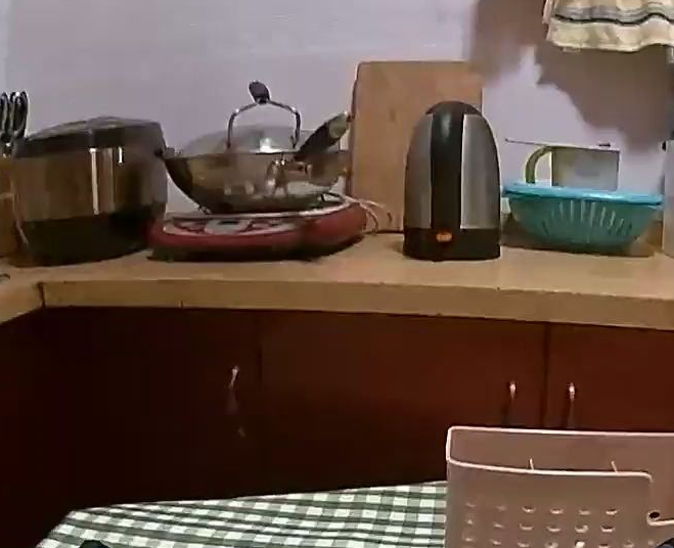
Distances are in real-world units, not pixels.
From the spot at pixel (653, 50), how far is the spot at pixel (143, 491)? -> 50.2in.
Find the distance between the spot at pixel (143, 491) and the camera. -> 36.1in.
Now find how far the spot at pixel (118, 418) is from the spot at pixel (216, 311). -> 9.8in.
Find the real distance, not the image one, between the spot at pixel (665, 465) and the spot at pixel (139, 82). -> 54.1in.
